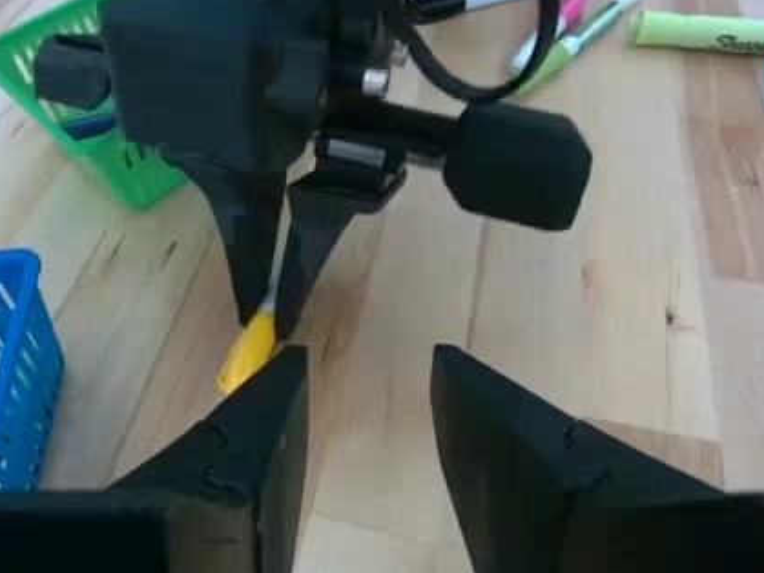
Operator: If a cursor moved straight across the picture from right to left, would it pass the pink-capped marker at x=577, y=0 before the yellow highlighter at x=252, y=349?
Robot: Yes.
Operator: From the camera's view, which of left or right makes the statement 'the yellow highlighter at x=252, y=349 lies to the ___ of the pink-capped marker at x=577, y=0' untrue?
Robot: Right.
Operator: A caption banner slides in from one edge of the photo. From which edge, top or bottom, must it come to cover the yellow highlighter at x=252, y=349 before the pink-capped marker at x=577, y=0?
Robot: Bottom.
